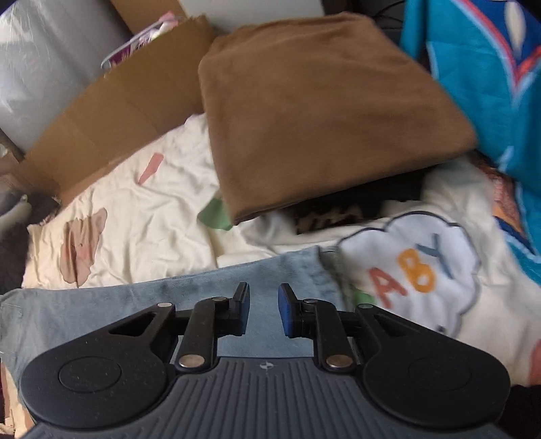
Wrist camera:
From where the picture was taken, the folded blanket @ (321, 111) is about 9 inches away.
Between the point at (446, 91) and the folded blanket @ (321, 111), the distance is 7 inches.
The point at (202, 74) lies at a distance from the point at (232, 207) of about 8 inches.
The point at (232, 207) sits 10 inches from the camera.
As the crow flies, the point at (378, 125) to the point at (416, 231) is 4 inches.
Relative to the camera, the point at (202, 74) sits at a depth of 11 inches.
